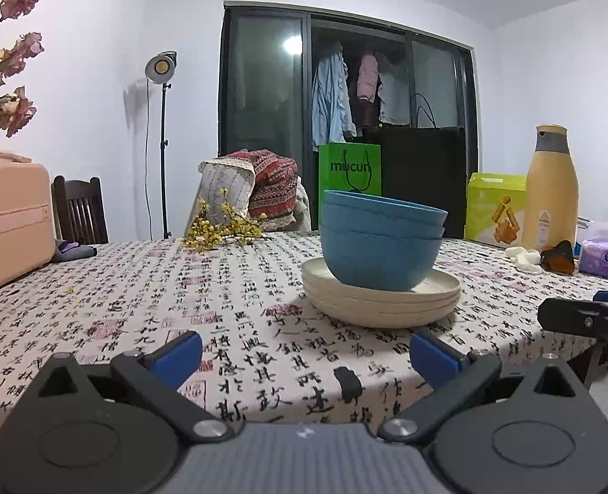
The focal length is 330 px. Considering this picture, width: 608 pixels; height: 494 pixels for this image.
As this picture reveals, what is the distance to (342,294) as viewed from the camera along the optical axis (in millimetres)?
334

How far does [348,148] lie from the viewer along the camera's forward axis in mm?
944

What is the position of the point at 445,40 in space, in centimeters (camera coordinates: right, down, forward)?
(138.4, -203.8, 251.4)

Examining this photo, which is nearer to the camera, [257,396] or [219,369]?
[257,396]

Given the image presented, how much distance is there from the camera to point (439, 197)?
0.922 metres

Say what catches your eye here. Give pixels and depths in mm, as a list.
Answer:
- patterned tablecloth [144, 312]: 388 mm

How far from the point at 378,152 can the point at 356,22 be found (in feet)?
7.474

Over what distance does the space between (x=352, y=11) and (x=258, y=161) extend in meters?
1.916

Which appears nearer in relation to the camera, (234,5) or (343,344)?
(343,344)

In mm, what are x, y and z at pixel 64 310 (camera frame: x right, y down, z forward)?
(-344, 89, 368)

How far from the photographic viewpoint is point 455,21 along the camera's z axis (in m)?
2.479

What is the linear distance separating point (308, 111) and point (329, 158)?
1693 mm

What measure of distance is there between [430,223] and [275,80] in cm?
240.6

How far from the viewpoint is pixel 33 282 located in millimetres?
482

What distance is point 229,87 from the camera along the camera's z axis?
2.243 m

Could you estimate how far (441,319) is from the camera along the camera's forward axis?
36.5 cm

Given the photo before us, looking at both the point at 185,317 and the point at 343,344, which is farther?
the point at 185,317

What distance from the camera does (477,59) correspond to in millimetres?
2612
